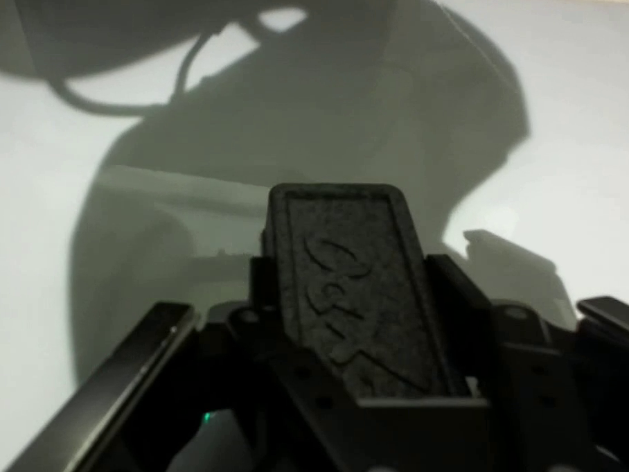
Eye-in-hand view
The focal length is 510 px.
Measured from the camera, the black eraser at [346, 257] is 17 cm away.
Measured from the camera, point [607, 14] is 45 cm away.
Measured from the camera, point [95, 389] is 9 cm away.
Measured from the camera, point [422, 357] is 15 cm away.
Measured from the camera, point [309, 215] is 18 cm away.
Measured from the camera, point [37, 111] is 27 cm away.
